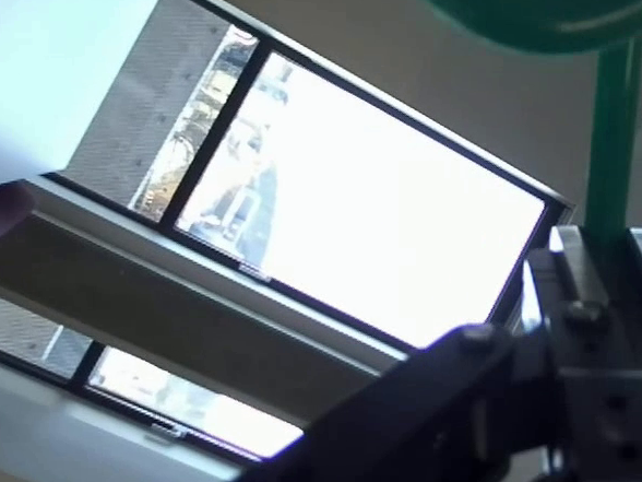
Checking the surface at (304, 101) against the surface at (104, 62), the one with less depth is the surface at (104, 62).
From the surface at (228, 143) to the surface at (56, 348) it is 1.18 m.
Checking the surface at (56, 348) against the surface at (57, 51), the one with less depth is the surface at (57, 51).
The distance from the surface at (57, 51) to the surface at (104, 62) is 0.51 m.
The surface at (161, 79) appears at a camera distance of 3.51 m.
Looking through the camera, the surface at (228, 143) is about 3.53 m away.
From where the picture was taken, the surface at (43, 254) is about 3.19 m away.
